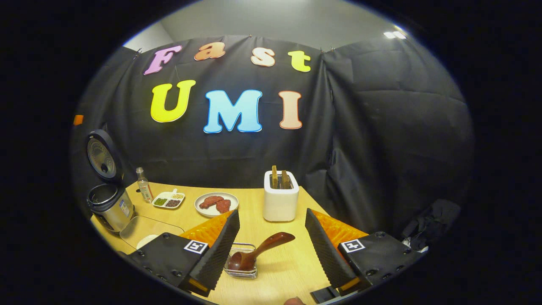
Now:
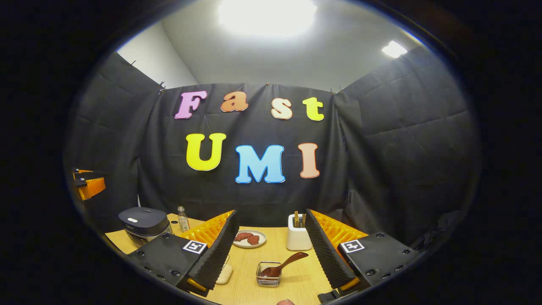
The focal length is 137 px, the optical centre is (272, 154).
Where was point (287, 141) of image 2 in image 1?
[266, 87]
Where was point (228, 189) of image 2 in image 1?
[195, 142]
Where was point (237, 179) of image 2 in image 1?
[205, 129]
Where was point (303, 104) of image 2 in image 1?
[289, 55]
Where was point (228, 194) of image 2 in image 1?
[195, 148]
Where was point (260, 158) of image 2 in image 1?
[233, 104]
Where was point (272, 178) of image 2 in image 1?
[247, 126]
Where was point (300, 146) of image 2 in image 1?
[281, 94]
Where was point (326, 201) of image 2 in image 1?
[308, 158]
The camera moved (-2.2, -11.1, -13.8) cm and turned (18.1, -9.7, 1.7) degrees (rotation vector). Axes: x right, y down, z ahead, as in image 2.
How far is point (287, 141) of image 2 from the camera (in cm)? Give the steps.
Same point in image 1: (266, 87)
Lens distortion: too large to triangulate
Estimated depth: about 110.3 cm
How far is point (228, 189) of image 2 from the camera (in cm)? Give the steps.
Same point in image 1: (195, 142)
Lens distortion: too large to triangulate
Estimated depth: about 96.5 cm
